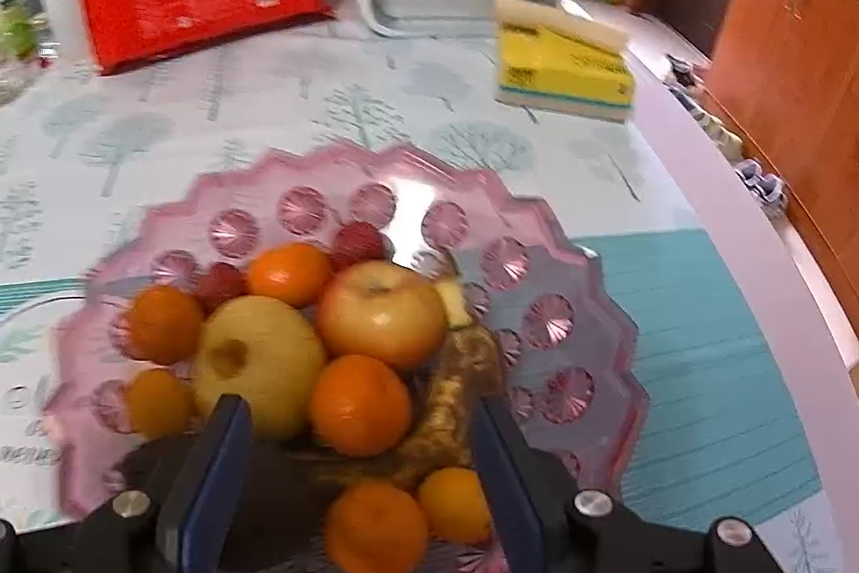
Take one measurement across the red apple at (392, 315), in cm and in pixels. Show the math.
Real size ≈ 6.3 cm
Opposite edges: (321, 297), (447, 330)
Apparent size = √((447 − 321)² + (330 − 297)²) = 130 px
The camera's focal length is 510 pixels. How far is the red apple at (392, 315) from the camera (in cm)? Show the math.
Depth = focal length × real size / apparent size = 510 × 6.3 / 130 = 24.7 cm
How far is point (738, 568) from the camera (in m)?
0.053
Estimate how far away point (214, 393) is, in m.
0.213
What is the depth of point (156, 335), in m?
0.226
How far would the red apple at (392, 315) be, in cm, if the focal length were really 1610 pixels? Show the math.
Depth = focal length × real size / apparent size = 1610 × 6.3 / 130 = 78.0 cm
